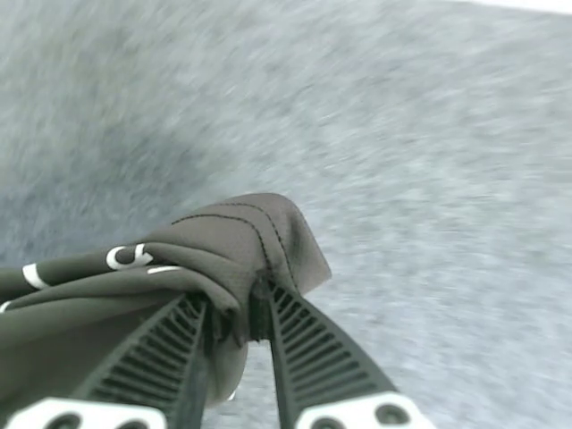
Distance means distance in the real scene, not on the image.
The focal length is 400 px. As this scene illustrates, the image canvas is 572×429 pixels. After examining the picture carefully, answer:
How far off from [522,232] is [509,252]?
15mm

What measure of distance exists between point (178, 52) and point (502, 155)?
0.228 metres

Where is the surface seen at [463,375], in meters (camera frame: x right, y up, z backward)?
(0.095, -0.090, -0.225)

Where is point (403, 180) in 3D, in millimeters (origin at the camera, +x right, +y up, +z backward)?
(70, 21, -254)

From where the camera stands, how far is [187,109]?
10.83 inches

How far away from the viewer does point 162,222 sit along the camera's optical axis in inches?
10.13

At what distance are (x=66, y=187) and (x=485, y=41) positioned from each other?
299 millimetres

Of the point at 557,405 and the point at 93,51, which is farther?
the point at 93,51

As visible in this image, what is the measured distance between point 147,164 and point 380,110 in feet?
0.520

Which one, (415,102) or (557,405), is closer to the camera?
(557,405)

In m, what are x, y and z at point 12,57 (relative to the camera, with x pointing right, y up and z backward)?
(-0.204, 0.115, -0.292)

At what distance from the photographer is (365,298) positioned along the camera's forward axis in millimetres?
239

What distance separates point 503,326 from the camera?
0.230 meters

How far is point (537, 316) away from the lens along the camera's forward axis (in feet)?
0.757

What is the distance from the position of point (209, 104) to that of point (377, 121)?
114 millimetres

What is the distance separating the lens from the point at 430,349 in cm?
23.0

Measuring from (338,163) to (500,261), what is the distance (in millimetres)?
113

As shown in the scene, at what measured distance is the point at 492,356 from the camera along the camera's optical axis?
8.94 inches

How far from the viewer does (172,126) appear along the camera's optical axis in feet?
0.895

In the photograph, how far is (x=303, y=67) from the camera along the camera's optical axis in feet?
0.911
